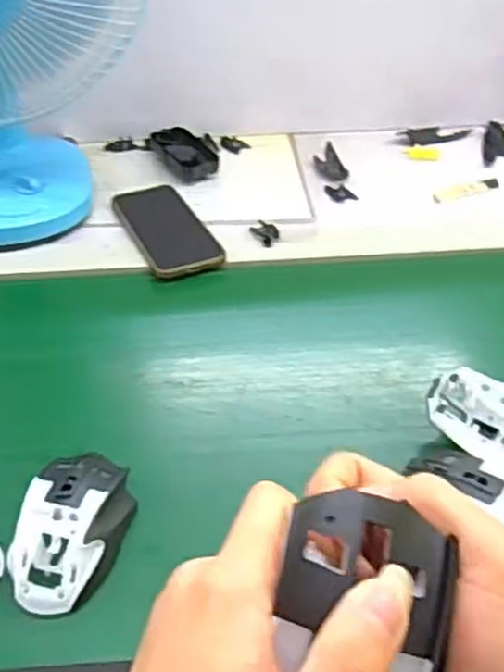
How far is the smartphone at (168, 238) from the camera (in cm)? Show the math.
Edges: (141, 189), (195, 274)
True size parallel to the image plane ≈ 10.9 cm
Apparent size = √((195 − 141)² + (274 − 189)²) = 101 px
Focal length ≈ 740 px
Depth = focal length × true size ÷ apparent size = 740 × 10.9 ÷ 101 = 79.9 cm
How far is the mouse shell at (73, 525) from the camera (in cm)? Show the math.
Edges: (100, 454), (30, 614)
True size parallel to the image plane ≈ 11.7 cm
Apparent size = √((100 − 30)² + (614 − 454)²) = 175 px
Depth = focal length × true size ÷ apparent size = 740 × 11.7 ÷ 175 = 49.5 cm
